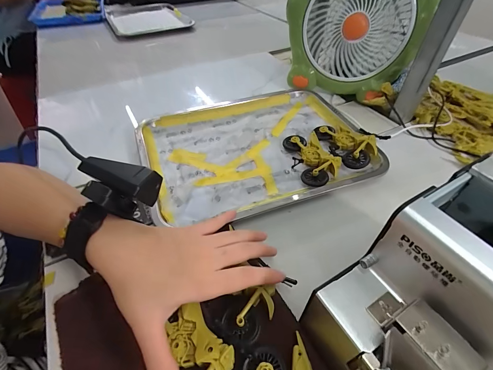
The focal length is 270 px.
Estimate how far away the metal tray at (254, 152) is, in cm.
43.2
